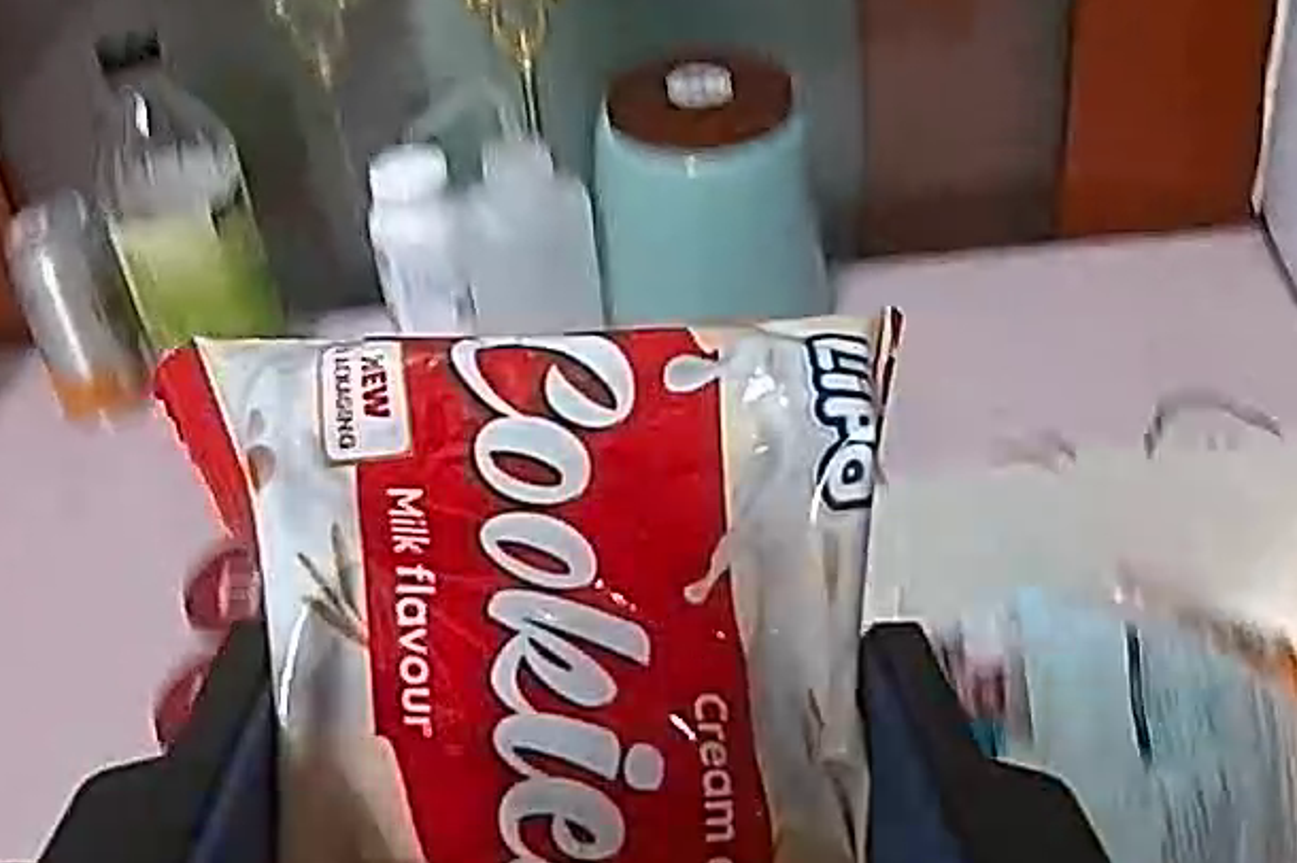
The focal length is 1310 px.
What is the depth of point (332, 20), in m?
0.67
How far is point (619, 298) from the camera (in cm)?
63.1
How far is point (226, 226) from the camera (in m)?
0.62
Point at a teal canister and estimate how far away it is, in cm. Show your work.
Position in the image: (700, 166)
Opposite edges: (597, 200), (808, 177)
Span in the image = √((808 - 597)² + (200 - 177)²) = 212 px
Actual span ≈ 9.8 cm
Depth = focal length × actual span / span in the image = 1310 × 9.8 / 212 = 60.6 cm
